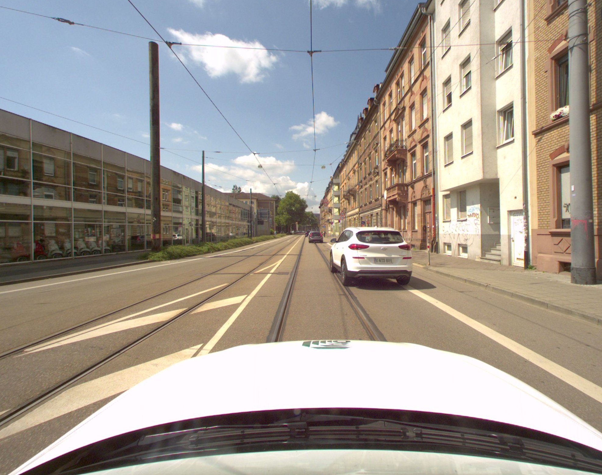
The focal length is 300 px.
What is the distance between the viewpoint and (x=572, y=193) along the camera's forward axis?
693 centimetres

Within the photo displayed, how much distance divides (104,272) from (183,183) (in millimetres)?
19303

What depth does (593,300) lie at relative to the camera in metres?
5.41

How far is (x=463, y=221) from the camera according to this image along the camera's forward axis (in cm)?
1392

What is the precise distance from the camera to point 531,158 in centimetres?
941

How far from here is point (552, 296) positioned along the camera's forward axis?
5.85 meters

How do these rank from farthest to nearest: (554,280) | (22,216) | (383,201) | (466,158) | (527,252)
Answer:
(383,201) > (22,216) > (466,158) > (527,252) > (554,280)

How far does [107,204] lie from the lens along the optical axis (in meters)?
21.7

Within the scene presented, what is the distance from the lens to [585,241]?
22.1ft

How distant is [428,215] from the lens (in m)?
19.0

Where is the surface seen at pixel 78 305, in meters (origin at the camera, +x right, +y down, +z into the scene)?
(-4.52, 1.38, 6.48)

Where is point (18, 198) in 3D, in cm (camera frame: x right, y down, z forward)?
(-1327, -186, 1498)

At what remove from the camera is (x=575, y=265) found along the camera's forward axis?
22.7 ft

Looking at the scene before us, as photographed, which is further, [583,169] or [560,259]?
[560,259]

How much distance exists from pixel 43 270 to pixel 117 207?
8.94 metres

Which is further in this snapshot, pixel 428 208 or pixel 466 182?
pixel 428 208

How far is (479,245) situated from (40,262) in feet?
69.1

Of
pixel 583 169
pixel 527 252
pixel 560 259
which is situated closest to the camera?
pixel 583 169

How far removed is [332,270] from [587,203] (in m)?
7.28

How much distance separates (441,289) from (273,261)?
8.65 metres

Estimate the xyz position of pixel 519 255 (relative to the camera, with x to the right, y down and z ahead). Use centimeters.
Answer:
(812, 67, 1035)

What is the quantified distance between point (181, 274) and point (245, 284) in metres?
3.57

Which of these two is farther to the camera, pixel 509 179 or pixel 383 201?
pixel 383 201
